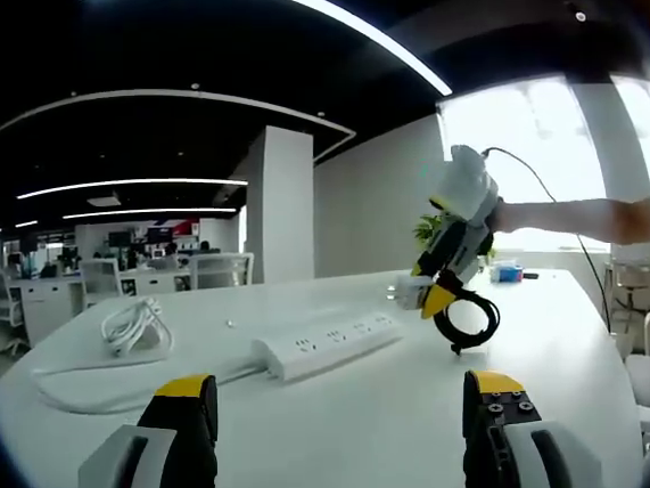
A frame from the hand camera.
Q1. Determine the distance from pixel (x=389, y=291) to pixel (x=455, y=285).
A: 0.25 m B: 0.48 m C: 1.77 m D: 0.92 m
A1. B: 0.48 m

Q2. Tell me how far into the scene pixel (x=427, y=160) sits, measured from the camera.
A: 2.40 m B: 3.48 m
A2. A: 2.40 m

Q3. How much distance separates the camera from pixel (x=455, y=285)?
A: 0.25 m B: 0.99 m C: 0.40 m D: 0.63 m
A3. A: 0.25 m

